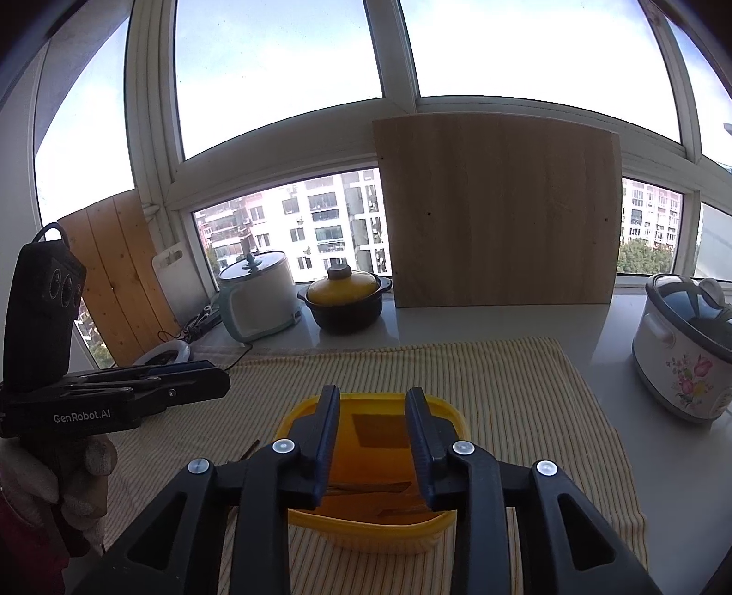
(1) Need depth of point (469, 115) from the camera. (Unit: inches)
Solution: Depth: 17.4 in.
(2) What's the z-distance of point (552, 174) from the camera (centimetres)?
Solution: That's 44.6 cm.
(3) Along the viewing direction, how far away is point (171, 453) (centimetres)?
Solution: Approximately 32.2 cm.
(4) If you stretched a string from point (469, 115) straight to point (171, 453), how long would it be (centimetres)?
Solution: 79.6 cm or so.
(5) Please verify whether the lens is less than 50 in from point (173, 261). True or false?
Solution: True
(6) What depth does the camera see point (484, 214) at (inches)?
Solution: Somewhere near 20.4 in.
